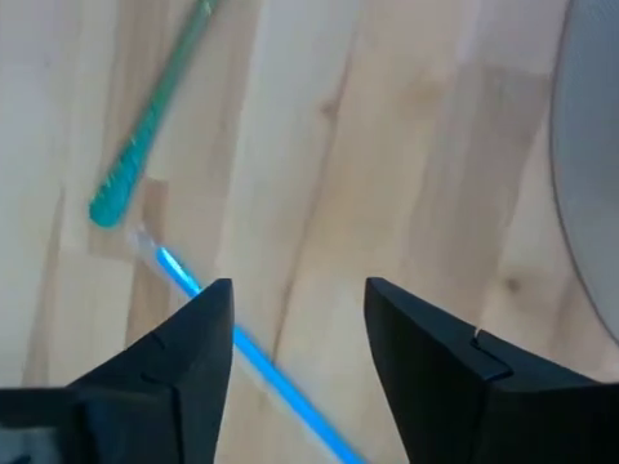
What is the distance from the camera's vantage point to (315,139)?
20.1 cm

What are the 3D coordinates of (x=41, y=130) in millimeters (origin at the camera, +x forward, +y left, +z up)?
(208, 141, 53)

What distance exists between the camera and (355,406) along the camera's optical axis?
222 mm

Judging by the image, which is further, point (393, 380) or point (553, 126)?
point (553, 126)

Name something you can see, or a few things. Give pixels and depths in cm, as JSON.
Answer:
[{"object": "thin blue strip", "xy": [250, 353], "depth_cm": 22.1}]

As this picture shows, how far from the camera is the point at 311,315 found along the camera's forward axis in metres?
0.215

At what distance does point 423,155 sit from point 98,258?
17.4 cm

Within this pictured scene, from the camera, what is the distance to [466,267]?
0.207 metres

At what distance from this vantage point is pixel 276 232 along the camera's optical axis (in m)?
0.209

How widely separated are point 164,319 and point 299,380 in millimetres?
79

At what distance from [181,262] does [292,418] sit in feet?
0.335

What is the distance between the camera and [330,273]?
0.692 ft

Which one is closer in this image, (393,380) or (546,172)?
(393,380)

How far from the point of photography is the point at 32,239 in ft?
0.716

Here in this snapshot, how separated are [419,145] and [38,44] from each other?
197mm

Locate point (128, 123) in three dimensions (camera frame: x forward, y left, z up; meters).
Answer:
(0.204, 0.092, 0.055)

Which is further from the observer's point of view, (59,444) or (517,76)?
(517,76)

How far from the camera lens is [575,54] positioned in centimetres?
18.8
